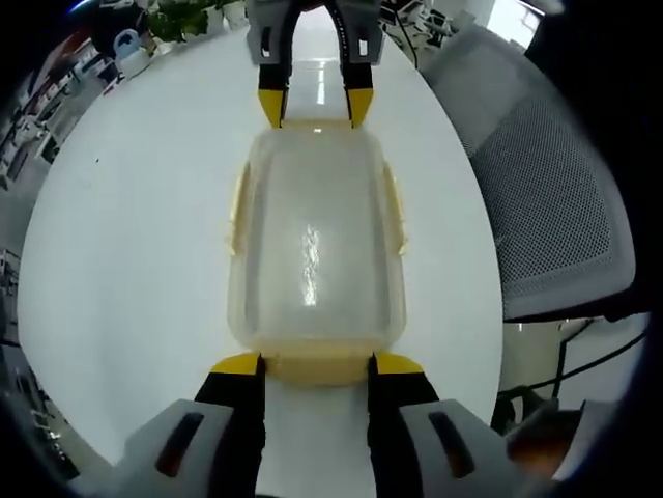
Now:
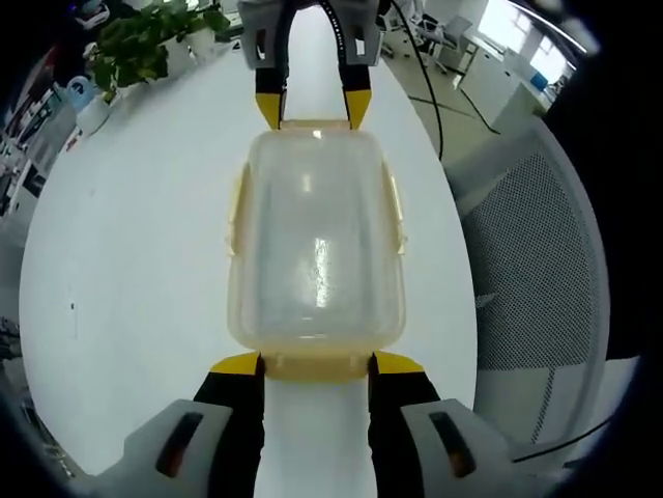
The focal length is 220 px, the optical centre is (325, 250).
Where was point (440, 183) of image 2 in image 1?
[414, 72]
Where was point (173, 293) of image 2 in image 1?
[205, 109]
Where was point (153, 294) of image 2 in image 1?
[187, 115]
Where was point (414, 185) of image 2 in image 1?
[392, 69]
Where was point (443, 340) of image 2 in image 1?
[428, 136]
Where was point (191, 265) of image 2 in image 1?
[225, 94]
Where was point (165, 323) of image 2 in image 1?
[190, 126]
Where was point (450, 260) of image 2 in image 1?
[423, 100]
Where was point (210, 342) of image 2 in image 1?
[226, 124]
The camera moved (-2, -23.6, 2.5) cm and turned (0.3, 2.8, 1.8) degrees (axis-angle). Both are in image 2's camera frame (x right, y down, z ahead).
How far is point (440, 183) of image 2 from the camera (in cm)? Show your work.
Match in image 1: (414, 72)
Lens distortion: too large to triangulate
Depth by eye: about 26.1 cm
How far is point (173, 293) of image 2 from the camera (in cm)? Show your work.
Match in image 1: (205, 109)
Lens distortion: too large to triangulate
Depth by eye: about 19.3 cm
